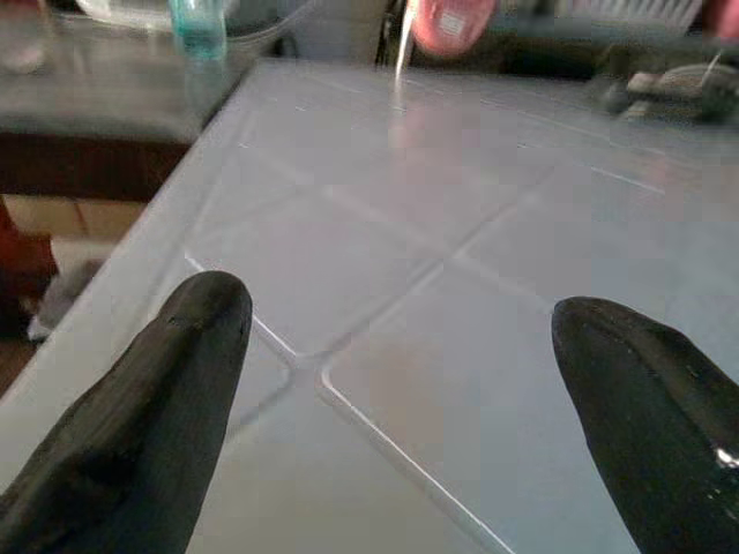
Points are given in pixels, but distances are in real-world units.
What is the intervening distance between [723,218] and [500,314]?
24.2cm

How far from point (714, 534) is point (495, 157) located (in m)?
0.38

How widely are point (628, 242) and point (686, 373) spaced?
256 mm

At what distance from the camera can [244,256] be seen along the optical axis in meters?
0.24

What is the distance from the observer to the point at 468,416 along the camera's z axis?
0.16 meters

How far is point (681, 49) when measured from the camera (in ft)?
2.42

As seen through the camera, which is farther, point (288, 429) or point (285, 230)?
point (285, 230)

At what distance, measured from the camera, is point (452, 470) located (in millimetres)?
146

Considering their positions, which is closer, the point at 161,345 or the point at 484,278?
the point at 161,345

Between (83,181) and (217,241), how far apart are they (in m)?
0.30

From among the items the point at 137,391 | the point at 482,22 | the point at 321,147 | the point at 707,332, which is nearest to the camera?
the point at 137,391

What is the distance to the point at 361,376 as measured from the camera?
0.578 ft

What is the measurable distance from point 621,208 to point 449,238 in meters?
0.15

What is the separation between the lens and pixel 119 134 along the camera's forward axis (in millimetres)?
423

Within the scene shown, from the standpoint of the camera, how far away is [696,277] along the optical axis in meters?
0.26

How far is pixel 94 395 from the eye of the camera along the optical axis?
0.210 feet

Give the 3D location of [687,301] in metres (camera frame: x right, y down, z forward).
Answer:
(0.166, 0.013, 0.241)

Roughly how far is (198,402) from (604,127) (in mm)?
579

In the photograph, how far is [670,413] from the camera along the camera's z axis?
66 mm

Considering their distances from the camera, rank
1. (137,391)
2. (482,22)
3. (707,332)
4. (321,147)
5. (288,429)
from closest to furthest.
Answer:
(137,391), (288,429), (707,332), (321,147), (482,22)

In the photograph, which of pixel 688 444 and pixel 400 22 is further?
pixel 400 22

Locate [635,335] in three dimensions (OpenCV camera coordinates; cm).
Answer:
(4.5, 1.0, 7.8)

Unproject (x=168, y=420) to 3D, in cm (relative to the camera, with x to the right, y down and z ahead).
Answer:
(-2.7, 2.0, 6.3)
